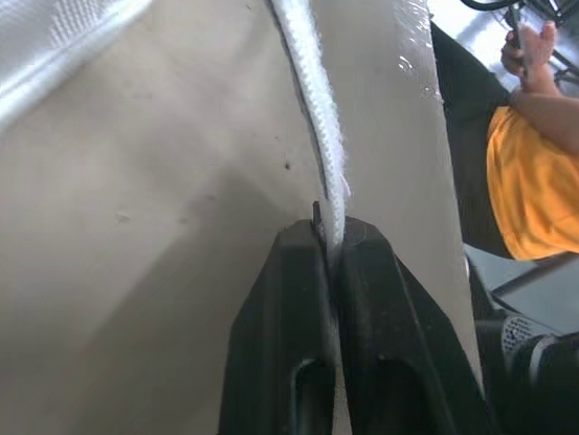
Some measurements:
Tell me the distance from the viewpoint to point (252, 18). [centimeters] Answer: Its depth is about 15.2 centimeters.
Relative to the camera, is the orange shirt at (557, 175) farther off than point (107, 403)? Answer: yes
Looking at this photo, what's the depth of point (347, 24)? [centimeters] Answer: Roughly 19.0 centimeters.
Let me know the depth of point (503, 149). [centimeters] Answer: Close to 79.5 centimeters.
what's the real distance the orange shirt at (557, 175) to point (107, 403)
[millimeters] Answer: Roughly 863 millimeters.
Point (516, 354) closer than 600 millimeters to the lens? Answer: yes
